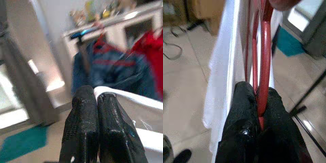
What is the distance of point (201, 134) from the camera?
81.2 centimetres

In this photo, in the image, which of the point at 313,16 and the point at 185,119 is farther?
the point at 313,16

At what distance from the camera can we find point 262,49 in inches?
2.45

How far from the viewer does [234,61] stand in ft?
0.345

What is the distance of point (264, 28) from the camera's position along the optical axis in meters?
0.061

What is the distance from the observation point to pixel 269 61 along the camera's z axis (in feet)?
0.204

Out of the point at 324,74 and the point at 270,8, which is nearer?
the point at 270,8

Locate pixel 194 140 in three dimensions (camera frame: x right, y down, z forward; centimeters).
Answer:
(-28.9, 33.9, 79.3)

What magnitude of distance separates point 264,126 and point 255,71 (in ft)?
0.180

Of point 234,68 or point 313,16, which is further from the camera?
point 313,16

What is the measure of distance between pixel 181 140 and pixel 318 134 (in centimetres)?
86.4

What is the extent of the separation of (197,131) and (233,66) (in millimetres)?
827

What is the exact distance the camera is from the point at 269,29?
62 millimetres

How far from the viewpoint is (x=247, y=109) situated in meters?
0.063

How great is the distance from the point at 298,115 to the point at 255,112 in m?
1.005

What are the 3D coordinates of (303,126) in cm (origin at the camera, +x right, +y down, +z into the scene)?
(39.9, 30.2, 91.5)

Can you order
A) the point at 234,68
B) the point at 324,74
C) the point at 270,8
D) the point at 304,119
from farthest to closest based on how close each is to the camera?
the point at 304,119
the point at 324,74
the point at 234,68
the point at 270,8

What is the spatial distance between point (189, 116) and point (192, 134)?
118 mm

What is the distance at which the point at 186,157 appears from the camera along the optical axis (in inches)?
28.35

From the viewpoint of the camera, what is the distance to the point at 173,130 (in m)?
0.812

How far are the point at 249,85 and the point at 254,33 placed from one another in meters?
0.051

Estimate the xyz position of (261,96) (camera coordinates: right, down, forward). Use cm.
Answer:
(0.8, 0.7, 6.5)

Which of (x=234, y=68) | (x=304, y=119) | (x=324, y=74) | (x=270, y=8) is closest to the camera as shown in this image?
(x=270, y=8)
